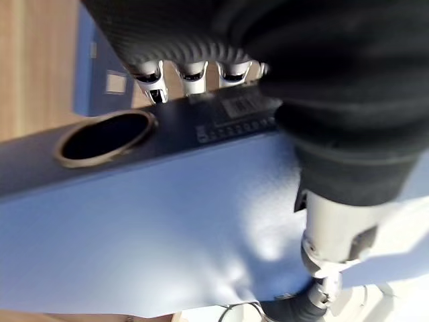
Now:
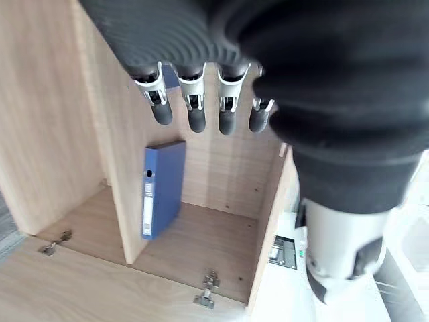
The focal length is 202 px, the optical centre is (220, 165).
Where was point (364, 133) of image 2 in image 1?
on the gripper
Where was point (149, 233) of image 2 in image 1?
hidden
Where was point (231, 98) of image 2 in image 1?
moved
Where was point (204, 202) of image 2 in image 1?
hidden
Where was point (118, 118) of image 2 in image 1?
hidden
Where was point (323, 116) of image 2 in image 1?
on the gripper
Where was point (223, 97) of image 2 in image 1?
moved
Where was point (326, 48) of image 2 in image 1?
on the gripper
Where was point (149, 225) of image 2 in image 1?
hidden
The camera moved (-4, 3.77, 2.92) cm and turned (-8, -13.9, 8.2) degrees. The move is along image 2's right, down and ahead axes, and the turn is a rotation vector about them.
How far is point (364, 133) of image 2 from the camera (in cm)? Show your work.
Same point in image 1: it moves with the camera, so can't triangulate
Depth ≈ 4.4 cm
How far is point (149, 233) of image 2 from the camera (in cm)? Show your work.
Same point in image 1: hidden, so can't triangulate
Depth ≈ 64.4 cm
